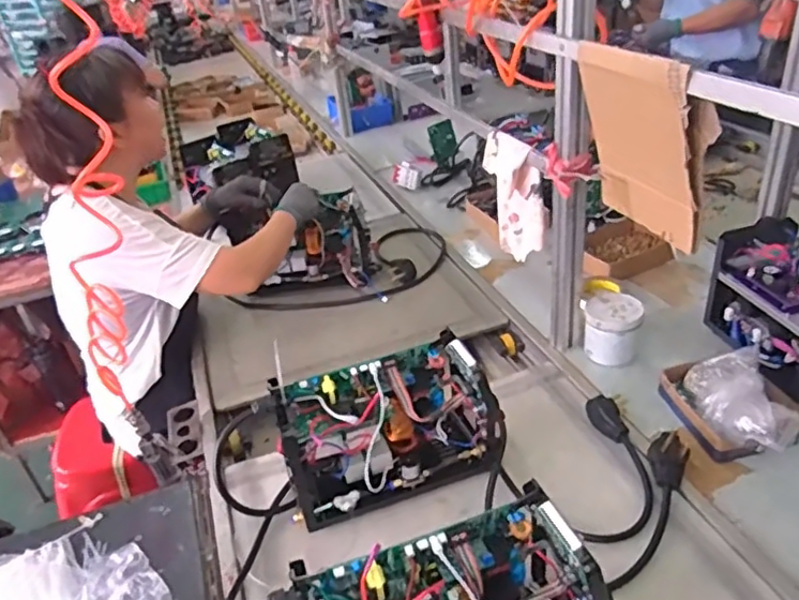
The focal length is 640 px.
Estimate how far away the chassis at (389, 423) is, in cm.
92.2
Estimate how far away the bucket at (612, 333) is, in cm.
112.1
